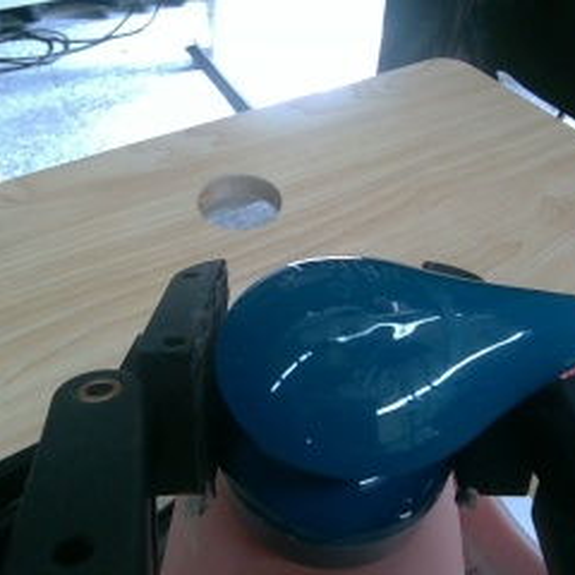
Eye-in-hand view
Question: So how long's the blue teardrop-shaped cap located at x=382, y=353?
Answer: 46 millimeters.

